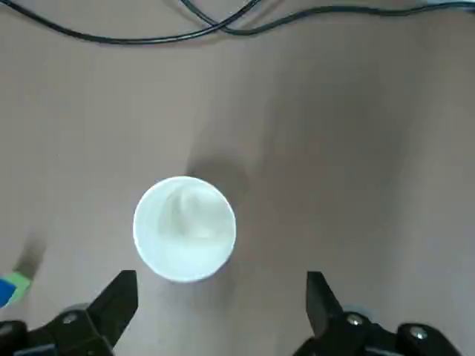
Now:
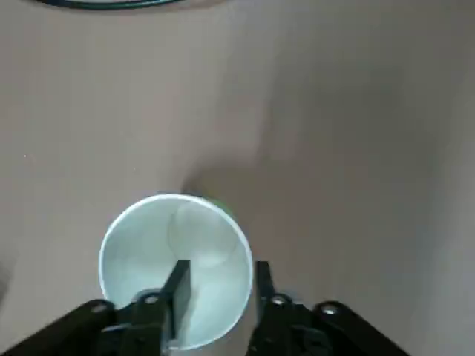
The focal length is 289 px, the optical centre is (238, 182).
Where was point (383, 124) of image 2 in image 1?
[331, 134]
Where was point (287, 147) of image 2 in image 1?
[261, 149]
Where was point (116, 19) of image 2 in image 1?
[136, 52]
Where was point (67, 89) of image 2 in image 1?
[96, 103]
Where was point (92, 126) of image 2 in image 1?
[115, 131]
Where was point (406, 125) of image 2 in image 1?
[347, 135]
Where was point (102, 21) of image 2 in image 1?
[125, 53]
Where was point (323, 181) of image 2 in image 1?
[287, 175]
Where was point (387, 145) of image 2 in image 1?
[333, 150]
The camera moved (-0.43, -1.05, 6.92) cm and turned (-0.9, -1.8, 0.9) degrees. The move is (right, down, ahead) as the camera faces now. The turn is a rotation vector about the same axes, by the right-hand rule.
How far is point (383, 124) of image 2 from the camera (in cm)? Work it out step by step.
Same point in image 1: (331, 134)
Lens distortion: small
Corrected for the turn = (331, 134) rotated by (0.9, 1.8, -0.9) degrees = (341, 127)
Disparity in x = 341 − 383 = -42 px
Pixels from centre = 341 − 238 = 103 px
Depth = (focal length × move right − pixels from centre × move ahead) ÷ disparity = (289 × (-0.43) − 103 × 6.92) ÷ (-42) = (-124.27 − 712.76) ÷ (-42) = -837.03 ÷ (-42) = 19.9 cm
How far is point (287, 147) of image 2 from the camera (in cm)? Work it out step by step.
Same point in image 1: (261, 149)
Lens distortion: small
Corrected for the turn = (261, 149) rotated by (0.9, 1.8, -0.9) degrees = (270, 144)
Disparity in x = 270 − 287 = -17 px
Pixels from centre = 270 − 238 = 32 px
Depth = (focal length × move right − pixels from centre × move ahead) ÷ disparity = (289 × (-0.43) − 32 × 6.92) ÷ (-17) = (-124.27 − 221.44) ÷ (-17) = -345.71 ÷ (-17) = 20.3 cm
